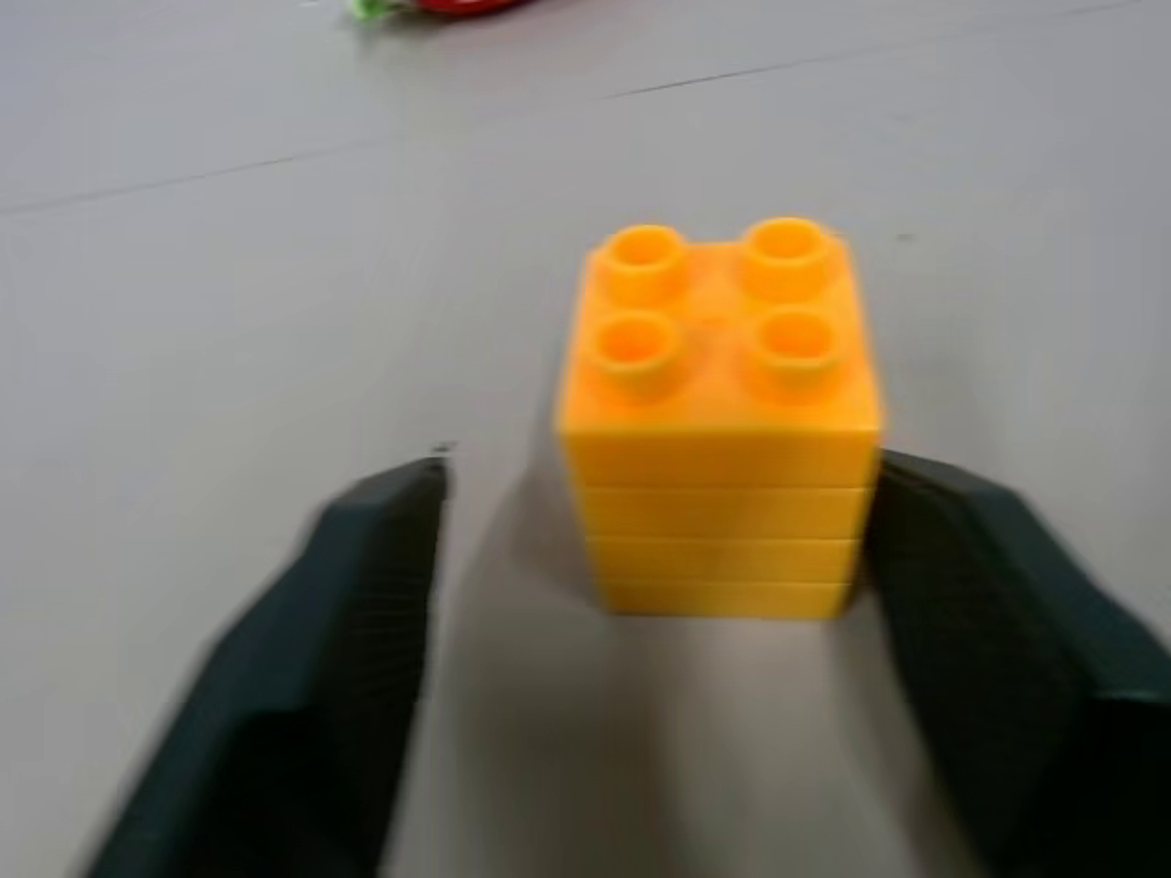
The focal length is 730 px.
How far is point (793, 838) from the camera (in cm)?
7.9
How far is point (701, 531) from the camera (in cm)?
8.4
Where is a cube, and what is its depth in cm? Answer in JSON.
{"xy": [721, 412], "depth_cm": 7.3}
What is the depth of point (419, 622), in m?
0.09
